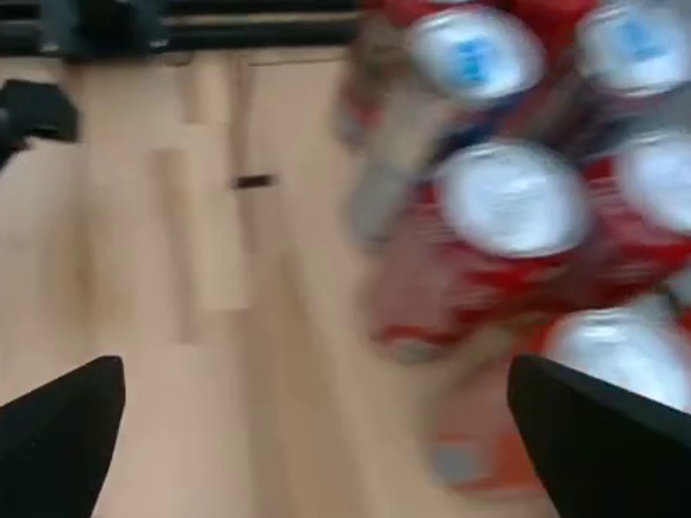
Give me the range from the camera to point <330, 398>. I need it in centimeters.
45.2 centimeters from the camera.

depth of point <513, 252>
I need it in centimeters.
About 22.6 centimeters from the camera.

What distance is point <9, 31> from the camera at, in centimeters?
Maybe 52.0 centimeters.

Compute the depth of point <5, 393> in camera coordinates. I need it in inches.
Somewhere near 15.3 inches.

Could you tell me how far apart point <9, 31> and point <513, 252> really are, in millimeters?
Roughly 548 millimeters in a straight line.

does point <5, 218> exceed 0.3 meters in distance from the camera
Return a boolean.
true

